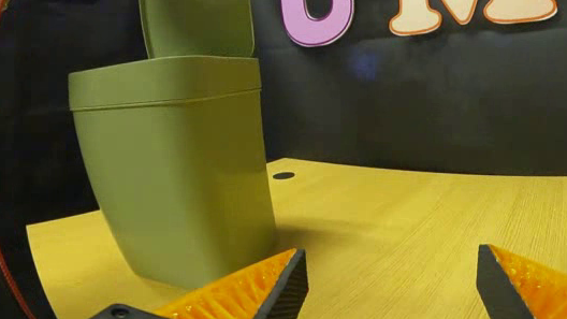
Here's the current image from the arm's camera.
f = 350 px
(1) Find the depth of the olive-green bin located at <177, 165>.
Solution: 0.332 m.
(2) What depth would a depth sensor at the camera report for the wooden table located at <565, 219>?
Solution: 0.377 m.
(3) please estimate depth for pixel <153, 243>
Solution: 0.383 m.
(4) Depth reading at pixel <415, 138>?
Solution: 0.751 m.
